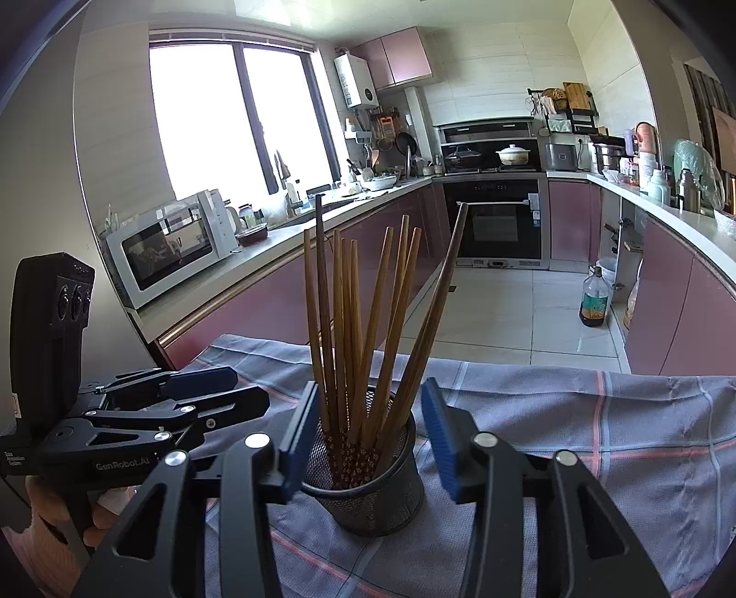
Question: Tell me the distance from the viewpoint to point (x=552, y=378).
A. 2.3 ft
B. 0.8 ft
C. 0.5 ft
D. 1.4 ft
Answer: B

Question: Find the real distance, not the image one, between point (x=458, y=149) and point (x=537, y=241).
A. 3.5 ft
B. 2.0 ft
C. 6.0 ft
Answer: A

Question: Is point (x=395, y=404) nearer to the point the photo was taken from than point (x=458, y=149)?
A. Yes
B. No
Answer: A

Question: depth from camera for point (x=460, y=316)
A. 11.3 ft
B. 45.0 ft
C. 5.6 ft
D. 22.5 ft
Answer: C

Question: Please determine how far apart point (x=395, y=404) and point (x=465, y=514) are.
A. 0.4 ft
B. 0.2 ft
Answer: A

